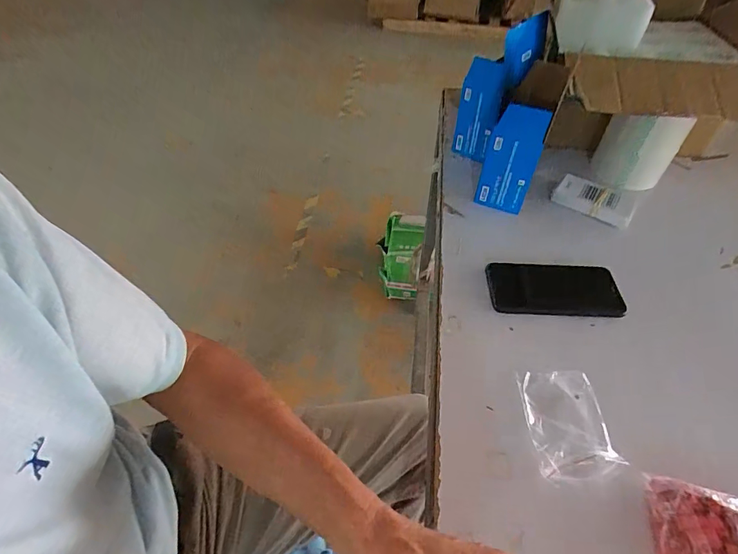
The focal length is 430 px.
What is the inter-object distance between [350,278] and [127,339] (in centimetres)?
135.0

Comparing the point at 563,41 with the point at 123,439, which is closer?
the point at 123,439

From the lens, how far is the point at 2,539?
0.23m

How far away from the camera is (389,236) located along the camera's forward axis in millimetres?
1603

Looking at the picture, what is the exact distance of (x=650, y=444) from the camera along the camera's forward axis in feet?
1.73

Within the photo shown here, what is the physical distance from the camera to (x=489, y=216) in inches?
25.82

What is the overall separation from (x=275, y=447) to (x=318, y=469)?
4.5cm

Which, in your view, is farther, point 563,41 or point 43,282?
point 563,41

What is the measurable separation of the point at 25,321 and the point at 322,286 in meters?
1.53

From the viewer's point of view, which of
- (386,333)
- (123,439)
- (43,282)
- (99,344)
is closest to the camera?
(43,282)

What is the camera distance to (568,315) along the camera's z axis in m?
0.51

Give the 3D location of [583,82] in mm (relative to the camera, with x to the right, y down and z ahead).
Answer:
(331, -301, 658)

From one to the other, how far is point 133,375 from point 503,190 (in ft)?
1.78

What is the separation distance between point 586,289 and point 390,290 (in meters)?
1.00

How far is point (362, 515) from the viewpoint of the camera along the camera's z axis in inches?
10.33

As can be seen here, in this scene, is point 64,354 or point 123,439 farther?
point 123,439

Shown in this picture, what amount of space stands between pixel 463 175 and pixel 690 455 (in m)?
0.56

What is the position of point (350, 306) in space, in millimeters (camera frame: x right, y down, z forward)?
(-72, 114, 1617)

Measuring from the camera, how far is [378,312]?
1513 mm

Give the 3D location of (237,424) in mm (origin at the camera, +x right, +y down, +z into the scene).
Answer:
(-104, 117, 337)

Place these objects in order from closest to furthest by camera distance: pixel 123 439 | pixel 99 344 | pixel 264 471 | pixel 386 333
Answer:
pixel 99 344
pixel 264 471
pixel 123 439
pixel 386 333

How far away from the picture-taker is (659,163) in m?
0.70

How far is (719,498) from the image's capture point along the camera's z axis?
0.35 meters
